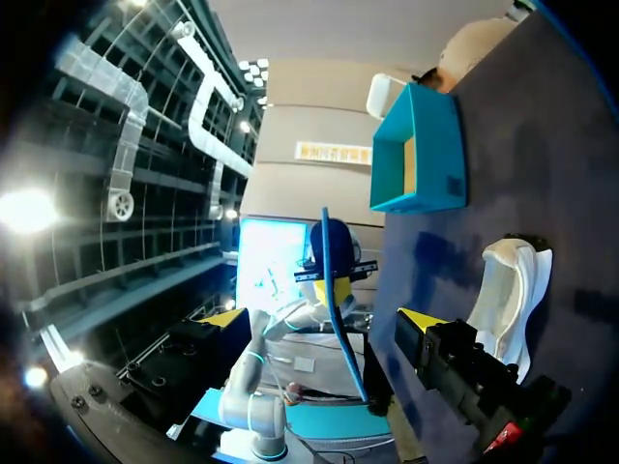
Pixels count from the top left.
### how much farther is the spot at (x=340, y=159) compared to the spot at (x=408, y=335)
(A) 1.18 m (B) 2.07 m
B

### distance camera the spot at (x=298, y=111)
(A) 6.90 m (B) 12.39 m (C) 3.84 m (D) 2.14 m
D

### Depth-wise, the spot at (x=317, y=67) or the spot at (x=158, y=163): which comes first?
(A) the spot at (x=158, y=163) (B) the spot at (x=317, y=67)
B

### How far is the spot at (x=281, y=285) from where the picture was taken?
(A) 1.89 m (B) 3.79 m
A

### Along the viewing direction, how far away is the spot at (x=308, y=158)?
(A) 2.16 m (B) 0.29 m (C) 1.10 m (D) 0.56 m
A

